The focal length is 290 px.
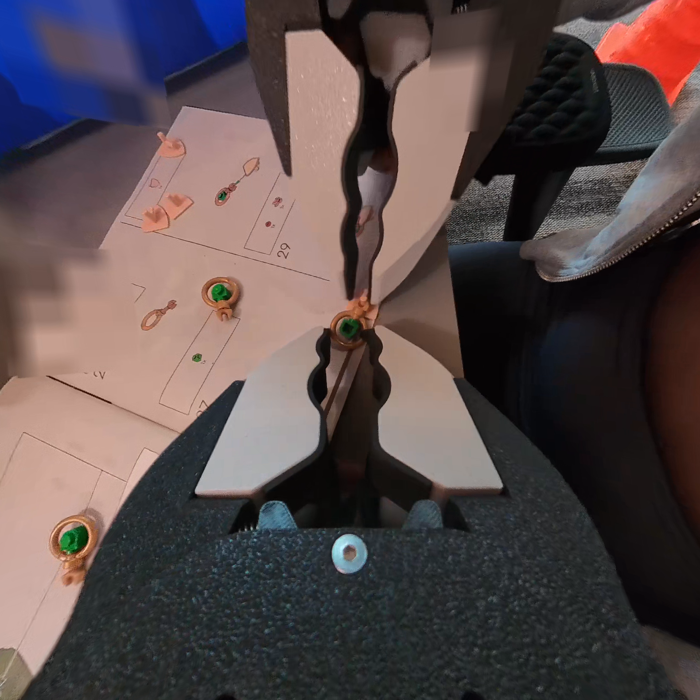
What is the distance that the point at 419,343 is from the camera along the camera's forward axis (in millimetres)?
146

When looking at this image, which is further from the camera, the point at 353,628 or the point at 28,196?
the point at 28,196

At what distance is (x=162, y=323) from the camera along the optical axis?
0.538 ft

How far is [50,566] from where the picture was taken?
0.137m

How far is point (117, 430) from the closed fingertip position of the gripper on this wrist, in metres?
0.130

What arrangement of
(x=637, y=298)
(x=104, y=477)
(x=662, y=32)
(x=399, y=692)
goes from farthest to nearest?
1. (x=662, y=32)
2. (x=637, y=298)
3. (x=104, y=477)
4. (x=399, y=692)

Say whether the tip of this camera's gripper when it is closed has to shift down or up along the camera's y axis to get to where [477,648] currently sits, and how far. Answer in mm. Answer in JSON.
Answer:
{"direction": "down", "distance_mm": 49}

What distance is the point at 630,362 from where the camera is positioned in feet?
0.564

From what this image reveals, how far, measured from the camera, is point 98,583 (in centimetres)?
5.0

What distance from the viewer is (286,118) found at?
0.107 metres

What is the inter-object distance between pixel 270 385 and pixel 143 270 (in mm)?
141

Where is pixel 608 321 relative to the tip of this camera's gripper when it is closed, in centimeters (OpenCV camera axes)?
(16.8, -1.0, 4.7)

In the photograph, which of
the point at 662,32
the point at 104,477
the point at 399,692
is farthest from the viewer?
the point at 662,32

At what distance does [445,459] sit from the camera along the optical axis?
6.9 cm

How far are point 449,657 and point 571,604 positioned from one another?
2.0cm

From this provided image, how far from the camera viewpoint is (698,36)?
76.2 centimetres

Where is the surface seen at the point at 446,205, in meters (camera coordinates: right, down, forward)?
(0.036, -0.054, 0.110)

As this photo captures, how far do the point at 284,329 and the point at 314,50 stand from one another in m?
0.108

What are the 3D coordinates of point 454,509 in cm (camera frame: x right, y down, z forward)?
(2.2, 3.3, 6.1)

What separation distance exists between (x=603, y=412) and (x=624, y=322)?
2.27 inches

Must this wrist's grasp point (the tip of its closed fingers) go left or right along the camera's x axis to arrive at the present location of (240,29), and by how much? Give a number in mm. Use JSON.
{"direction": "left", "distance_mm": 73}

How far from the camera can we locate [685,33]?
766mm

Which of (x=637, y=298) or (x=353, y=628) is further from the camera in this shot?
(x=637, y=298)

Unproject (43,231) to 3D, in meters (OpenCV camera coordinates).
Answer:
(-0.200, -0.078, 0.192)

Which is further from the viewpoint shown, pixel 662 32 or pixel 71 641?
pixel 662 32

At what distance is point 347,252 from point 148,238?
13.6cm

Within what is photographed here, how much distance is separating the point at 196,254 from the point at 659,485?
0.286 m
